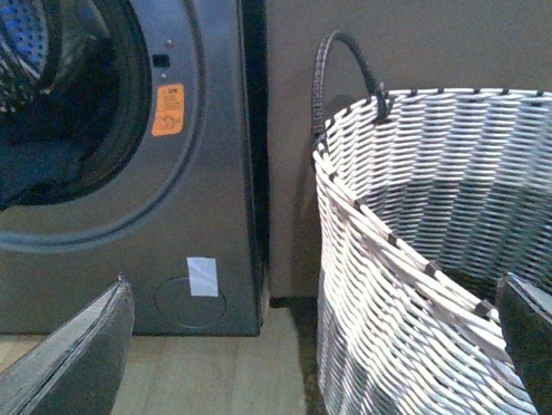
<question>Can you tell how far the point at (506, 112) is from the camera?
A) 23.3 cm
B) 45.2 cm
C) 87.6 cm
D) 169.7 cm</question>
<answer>B)</answer>
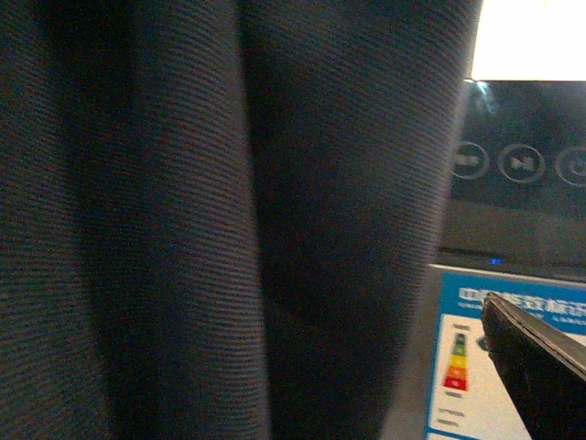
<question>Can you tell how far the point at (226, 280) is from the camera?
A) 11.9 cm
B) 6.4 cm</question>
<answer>B)</answer>
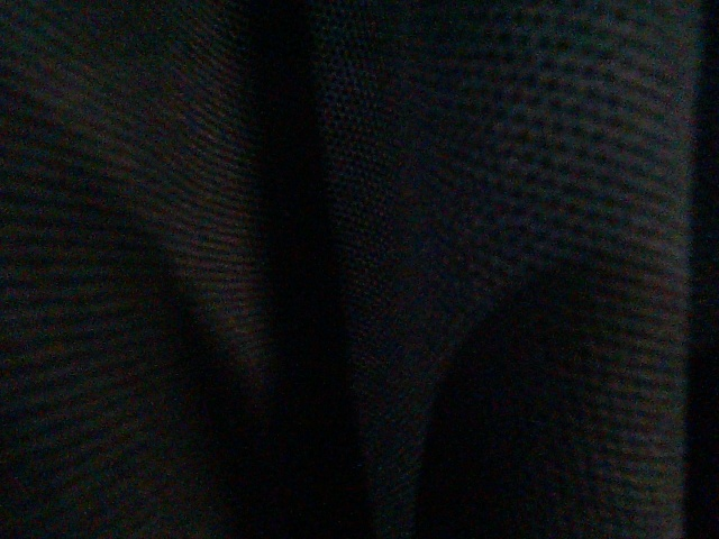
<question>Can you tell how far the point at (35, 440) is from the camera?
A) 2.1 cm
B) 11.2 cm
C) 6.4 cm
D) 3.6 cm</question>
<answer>C)</answer>
